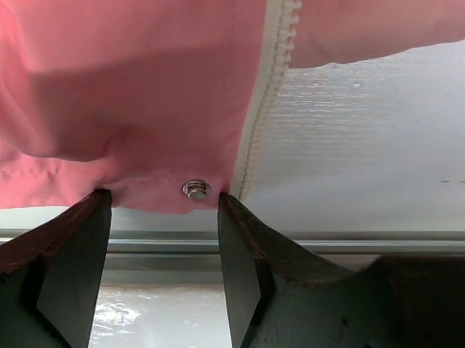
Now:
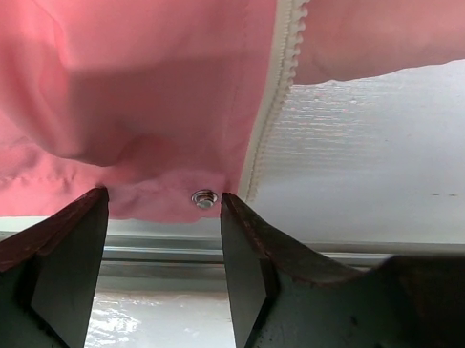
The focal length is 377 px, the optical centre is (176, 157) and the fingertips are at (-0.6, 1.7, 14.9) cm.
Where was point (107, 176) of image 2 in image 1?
[92, 170]
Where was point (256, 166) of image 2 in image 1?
[250, 156]
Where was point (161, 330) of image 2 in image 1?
[161, 322]
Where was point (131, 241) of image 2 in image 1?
[125, 234]
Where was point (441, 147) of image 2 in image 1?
[453, 131]
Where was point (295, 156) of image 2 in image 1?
[293, 145]
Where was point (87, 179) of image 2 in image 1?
[71, 173]
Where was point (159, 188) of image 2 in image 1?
[147, 180]
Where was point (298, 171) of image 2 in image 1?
[297, 160]
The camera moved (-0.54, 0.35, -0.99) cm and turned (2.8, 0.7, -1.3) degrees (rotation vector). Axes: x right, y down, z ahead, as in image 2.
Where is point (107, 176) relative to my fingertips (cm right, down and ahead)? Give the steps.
In image 1: (92, 170)
Lens distortion: small
With the camera's turn undone = (92, 170) rotated by (-2.8, -0.7, 1.3) degrees = (86, 187)
Shift in x = 86 - 107 = -21 px
Pixels from centre = 86 - 176 = -90 px
Depth = (focal length × move right - pixels from centre × move ahead) / shift = (377 × (-0.54) - (-90) × (-0.99)) / (-21) = (-203.58 - 89.1) / (-21) = -292.68 / (-21) = 13.9 cm
Right of the camera = (x - centre x) × depth / focal length = (107 - 176) × 13.9 / 377 = -2.5 cm
Down from the camera = (y - centre y) × depth / focal length = (176 - 157) × 13.9 / 377 = 0.7 cm
From the fingertips = (right, down, depth) - fingertips = (-2.5, 0.7, 13.9) - (-0.6, 1.7, 14.9) = (-1.9, -1.0, -1.0) cm
Between the fingers? maybe
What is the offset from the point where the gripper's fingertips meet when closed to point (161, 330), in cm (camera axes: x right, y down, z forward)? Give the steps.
In image 1: (161, 322)
Lens distortion: small
With the camera's turn undone = (161, 322) rotated by (-2.8, -0.7, 1.3) degrees = (152, 344)
Shift in y = 344 - 330 = 14 px
Pixels from centre = 344 - 157 = 187 px
Depth = (focal length × move down - pixels from centre × move ahead) / shift = (377 × 0.35 - 187 × (-0.99)) / 14 = (131.95 - (-185.13)) / 14 = 317.08 / 14 = 22.6 cm
Right of the camera = (x - centre x) × depth / focal length = (161 - 176) × 22.6 / 377 = -0.9 cm
Down from the camera = (y - centre y) × depth / focal length = (330 - 157) × 22.6 / 377 = 10.4 cm
From the fingertips = (right, down, depth) - fingertips = (-0.9, 10.4, 22.6) - (-0.6, 1.7, 14.9) = (-0.3, 8.7, 7.7) cm
Between the fingers? no
